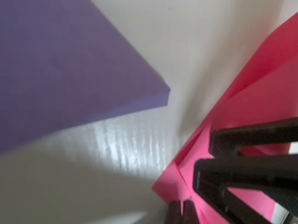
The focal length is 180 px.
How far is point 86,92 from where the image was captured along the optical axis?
0.193ft

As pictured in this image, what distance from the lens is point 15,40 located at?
4.7 centimetres

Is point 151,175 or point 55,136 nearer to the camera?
point 55,136

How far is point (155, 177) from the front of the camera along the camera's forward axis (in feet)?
0.281

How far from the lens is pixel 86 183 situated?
6.7cm

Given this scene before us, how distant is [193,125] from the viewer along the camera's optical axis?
0.301ft

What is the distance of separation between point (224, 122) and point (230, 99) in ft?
0.045

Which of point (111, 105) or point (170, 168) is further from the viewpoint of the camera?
point (170, 168)

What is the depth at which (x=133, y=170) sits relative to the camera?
7.7 cm

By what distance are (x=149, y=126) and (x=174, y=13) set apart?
42 mm

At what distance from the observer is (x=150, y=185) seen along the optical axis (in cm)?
8.5

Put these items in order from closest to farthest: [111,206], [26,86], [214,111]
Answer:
1. [26,86]
2. [111,206]
3. [214,111]

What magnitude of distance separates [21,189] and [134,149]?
35 millimetres

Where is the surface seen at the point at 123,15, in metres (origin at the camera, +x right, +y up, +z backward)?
(-0.007, 0.027, -0.056)

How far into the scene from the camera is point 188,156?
3.80 inches

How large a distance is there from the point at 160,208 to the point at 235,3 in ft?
0.337

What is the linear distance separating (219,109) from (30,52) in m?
0.088

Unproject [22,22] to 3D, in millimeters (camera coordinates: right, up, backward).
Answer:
(-28, 19, -47)

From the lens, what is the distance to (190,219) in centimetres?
7.8

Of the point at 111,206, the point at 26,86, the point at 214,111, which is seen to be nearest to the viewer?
the point at 26,86

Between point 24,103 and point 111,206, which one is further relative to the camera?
point 111,206

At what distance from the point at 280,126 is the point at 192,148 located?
0.149 feet

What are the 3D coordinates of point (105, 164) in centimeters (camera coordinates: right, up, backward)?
(-1.5, -1.7, -6.9)
